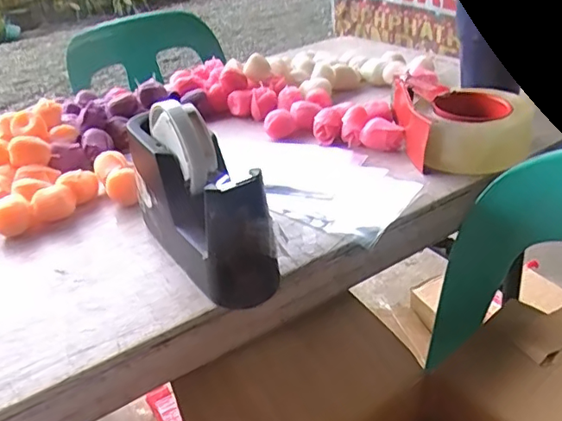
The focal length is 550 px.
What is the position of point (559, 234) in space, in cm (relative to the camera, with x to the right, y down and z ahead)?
(26.6, 2.3, 52.8)

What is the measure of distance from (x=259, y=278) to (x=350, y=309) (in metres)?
0.132

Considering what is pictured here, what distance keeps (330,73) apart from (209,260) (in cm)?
48.9

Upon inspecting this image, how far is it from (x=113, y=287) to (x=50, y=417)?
110mm

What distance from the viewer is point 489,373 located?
1.614 feet

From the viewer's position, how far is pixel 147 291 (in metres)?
0.447

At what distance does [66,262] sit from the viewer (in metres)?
0.493

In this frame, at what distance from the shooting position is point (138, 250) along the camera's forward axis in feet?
1.629

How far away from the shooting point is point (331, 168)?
23.43 inches

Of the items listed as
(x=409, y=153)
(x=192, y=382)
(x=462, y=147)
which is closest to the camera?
(x=192, y=382)

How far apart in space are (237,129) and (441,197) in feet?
1.030

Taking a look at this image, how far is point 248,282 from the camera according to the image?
1.348 feet

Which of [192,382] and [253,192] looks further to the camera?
[192,382]

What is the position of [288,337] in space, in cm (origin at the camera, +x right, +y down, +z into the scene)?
(0.7, 11.2, 48.7)

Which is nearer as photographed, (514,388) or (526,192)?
(514,388)

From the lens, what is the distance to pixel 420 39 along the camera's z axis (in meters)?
2.296

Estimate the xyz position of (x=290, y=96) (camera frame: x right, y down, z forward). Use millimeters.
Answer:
(13, -154, 747)

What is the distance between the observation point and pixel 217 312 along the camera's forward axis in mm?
432

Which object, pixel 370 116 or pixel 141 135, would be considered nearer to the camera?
pixel 141 135

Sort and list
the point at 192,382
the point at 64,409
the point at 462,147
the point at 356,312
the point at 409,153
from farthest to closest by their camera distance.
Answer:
the point at 409,153 → the point at 462,147 → the point at 356,312 → the point at 192,382 → the point at 64,409

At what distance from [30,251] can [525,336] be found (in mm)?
463

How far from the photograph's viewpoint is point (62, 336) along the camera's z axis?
1.347 feet

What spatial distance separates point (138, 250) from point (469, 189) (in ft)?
1.065
